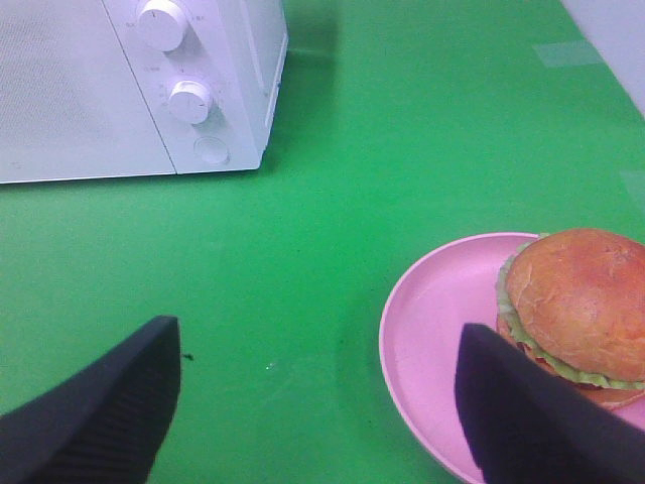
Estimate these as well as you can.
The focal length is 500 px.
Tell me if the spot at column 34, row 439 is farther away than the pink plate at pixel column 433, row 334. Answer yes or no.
no
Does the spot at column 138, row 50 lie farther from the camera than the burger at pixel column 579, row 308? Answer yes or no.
yes
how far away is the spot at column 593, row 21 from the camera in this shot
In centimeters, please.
64.4
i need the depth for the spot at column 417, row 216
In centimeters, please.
47.1
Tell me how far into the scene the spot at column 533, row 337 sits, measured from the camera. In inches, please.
12.1
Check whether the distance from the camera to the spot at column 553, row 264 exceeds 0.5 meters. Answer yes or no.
no
